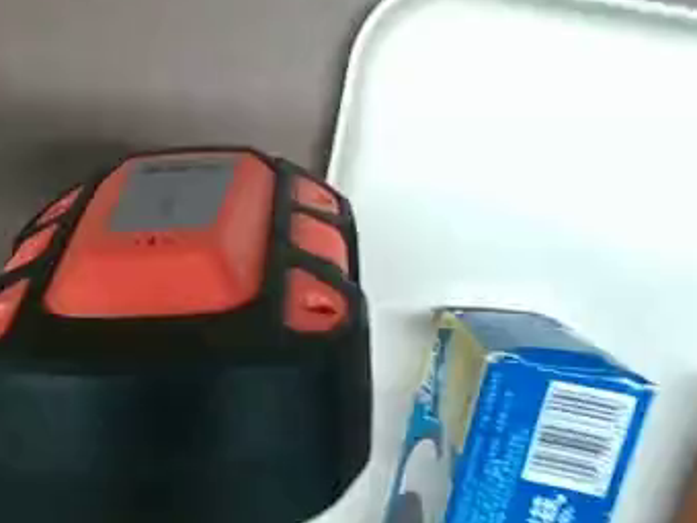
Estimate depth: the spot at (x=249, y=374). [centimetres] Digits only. 8.4
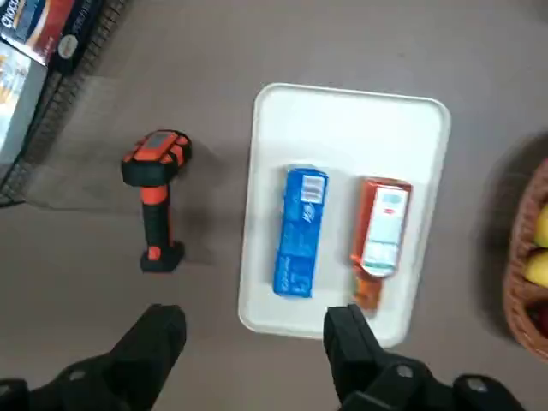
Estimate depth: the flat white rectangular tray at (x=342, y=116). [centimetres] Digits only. 45.7
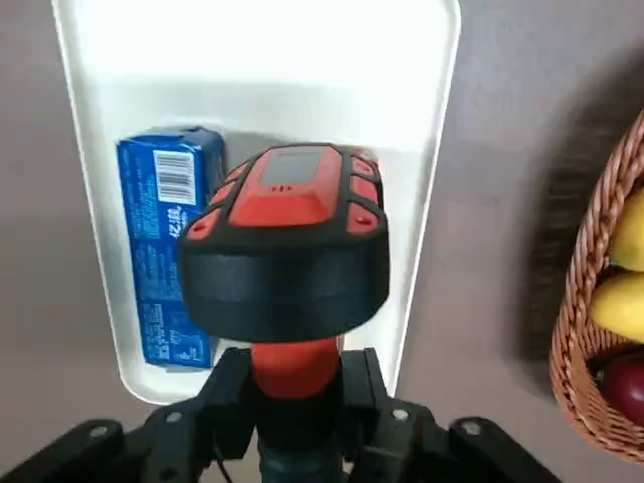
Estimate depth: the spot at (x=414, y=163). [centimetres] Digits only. 29.2
